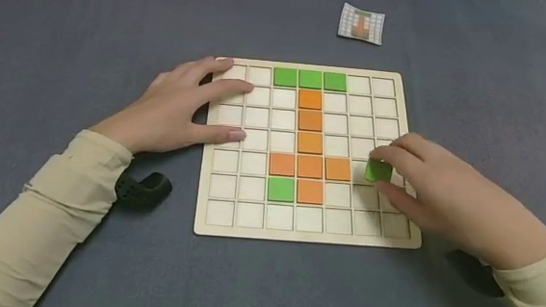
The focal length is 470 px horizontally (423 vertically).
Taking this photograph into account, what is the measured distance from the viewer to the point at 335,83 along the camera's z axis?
536 millimetres

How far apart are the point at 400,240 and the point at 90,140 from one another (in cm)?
30.7

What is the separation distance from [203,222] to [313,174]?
0.401 feet

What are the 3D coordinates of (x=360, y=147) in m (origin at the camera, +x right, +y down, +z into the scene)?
(0.094, -0.008, 0.507)

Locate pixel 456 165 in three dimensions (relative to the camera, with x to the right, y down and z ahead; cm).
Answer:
(15.1, 1.0, 39.2)

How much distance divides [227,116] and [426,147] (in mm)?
208

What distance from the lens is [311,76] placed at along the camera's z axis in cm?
53.4

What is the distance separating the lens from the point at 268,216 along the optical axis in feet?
1.54

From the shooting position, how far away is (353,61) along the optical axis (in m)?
0.55

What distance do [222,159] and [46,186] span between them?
168 mm

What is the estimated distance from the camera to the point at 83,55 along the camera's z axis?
0.52m

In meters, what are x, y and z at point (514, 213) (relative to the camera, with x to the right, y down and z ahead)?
(0.183, 0.050, 0.369)

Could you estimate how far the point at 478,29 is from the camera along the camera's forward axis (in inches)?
23.55

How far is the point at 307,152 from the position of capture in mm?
498

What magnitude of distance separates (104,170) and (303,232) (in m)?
0.20

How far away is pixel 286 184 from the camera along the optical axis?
48.3cm

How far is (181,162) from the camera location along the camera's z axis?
18.77 inches

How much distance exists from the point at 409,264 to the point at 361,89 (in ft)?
0.69
